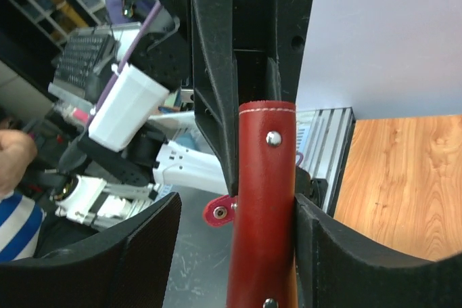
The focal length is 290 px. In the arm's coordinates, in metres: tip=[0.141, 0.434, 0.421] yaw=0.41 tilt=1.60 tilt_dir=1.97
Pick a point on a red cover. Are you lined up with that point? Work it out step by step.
Red cover: at (263, 271)
Going straight down, the gripper lands at: (236, 199)
Gap right in the image ≈ 0.011 m
Gap up in the image ≈ -0.037 m
Image right, in the arm's axes = (cos(yaw), sin(yaw)) = (cos(0.41), sin(0.41)) = (0.917, 0.399)
Image up, in the arm's axes = (-sin(yaw), cos(yaw)) = (-0.399, 0.917)
Move = gap right × image right + gap up × image up = 0.011 × (0.917, 0.399) + (-0.037) × (-0.399, 0.917) = (0.025, -0.030) m
Goal = tip + move = (0.141, 0.434) + (0.025, -0.030) = (0.166, 0.404) m
Distance to move = √(0.025² + (-0.030)²) = 0.039 m
Lined up (within 0.02 m)? 0.039 ≥ 0.02, so no
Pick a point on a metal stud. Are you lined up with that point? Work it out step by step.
Metal stud: at (272, 137)
Going straight down, the gripper lands at: (236, 199)
Gap right in the image ≈ 0.032 m
Gap up in the image ≈ 0.003 m
Image right, in the arm's axes = (cos(yaw), sin(yaw)) = (cos(0.41), sin(0.41)) = (0.917, 0.399)
Image up, in the arm's axes = (-sin(yaw), cos(yaw)) = (-0.399, 0.917)
Move = gap right × image right + gap up × image up = 0.032 × (0.917, 0.399) + 0.003 × (-0.399, 0.917) = (0.028, 0.016) m
Goal = tip + move = (0.141, 0.434) + (0.028, 0.016) = (0.169, 0.450) m
Distance to move = √(0.028² + 0.016²) = 0.032 m
Lined up (within 0.02 m)? 0.032 ≥ 0.02, so no
